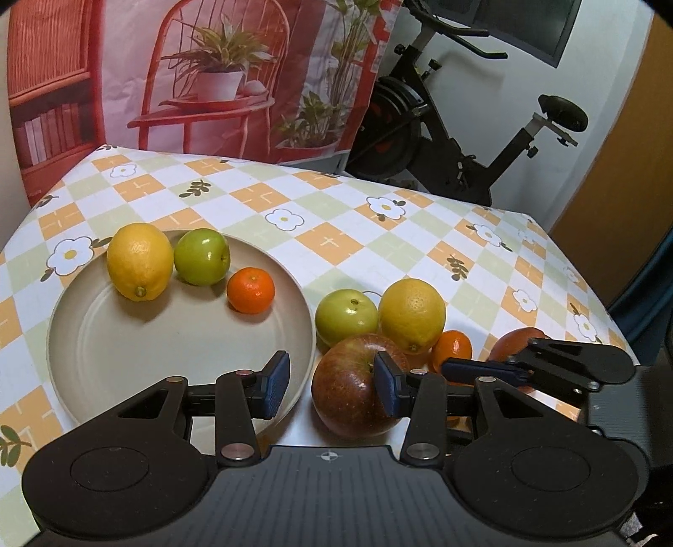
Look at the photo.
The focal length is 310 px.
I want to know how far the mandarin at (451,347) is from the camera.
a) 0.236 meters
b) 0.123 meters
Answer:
a) 0.236 meters
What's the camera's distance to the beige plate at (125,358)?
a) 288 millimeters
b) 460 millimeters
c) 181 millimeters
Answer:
c) 181 millimeters
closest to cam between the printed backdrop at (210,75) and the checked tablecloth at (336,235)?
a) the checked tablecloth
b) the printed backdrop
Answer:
a) the checked tablecloth
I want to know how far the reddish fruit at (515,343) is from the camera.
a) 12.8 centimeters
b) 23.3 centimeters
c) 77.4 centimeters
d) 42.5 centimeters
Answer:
b) 23.3 centimeters
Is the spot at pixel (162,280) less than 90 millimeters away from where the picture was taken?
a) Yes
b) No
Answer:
b) No
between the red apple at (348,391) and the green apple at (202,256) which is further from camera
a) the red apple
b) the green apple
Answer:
b) the green apple
